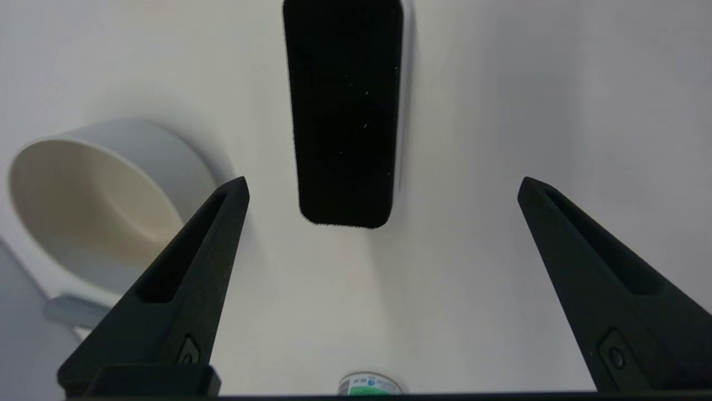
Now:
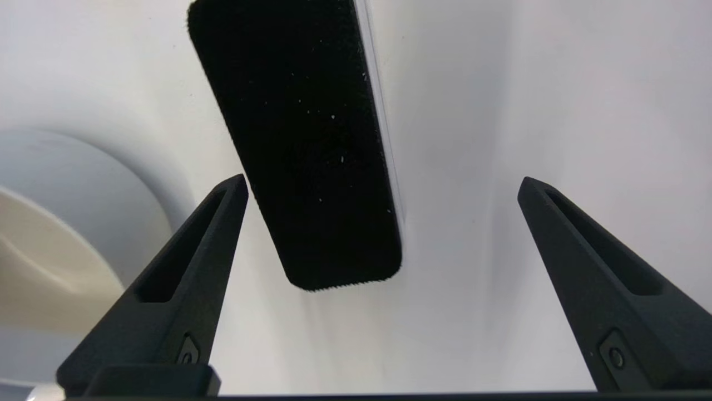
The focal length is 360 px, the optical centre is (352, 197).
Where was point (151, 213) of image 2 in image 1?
[200, 173]
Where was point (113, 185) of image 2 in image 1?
[173, 152]
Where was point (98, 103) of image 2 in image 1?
[163, 98]
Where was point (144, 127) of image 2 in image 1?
[195, 113]
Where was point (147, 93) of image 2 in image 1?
[195, 86]
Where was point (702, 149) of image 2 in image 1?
[668, 87]
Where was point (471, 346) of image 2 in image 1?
[479, 293]
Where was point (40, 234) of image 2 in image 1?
[132, 197]
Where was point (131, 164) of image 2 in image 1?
[188, 142]
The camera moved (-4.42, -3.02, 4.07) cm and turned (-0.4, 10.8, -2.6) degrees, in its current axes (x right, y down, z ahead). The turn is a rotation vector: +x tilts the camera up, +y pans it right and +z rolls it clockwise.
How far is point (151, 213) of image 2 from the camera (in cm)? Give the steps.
Match in image 1: (200, 173)
Lens distortion: small
With the camera's turn undone = (200, 173) rotated by (0.4, -10.8, 2.6) degrees = (113, 159)
Disparity in y = 159 - 213 = -54 px
Pixels from centre = 159 - 197 = -38 px
Depth = (focal length * move down - pixels from centre * move ahead) / disparity = (360 * (-3.02) - (-38) * 4.07) / (-54) = (-1087.2 - (-154.66)) / (-54) = -932.54 / (-54) = 17.3 cm
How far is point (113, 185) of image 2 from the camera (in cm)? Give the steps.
Match in image 1: (173, 152)
Lens distortion: small
With the camera's turn undone = (173, 152) rotated by (0.4, -10.8, 2.6) degrees = (81, 133)
Disparity in y = 133 - 185 = -52 px
Pixels from centre = 133 - 197 = -64 px
Depth = (focal length * move down - pixels from centre * move ahead) / disparity = (360 * (-3.02) - (-64) * 4.07) / (-52) = (-1087.2 - (-260.48)) / (-52) = -826.72 / (-52) = 15.9 cm
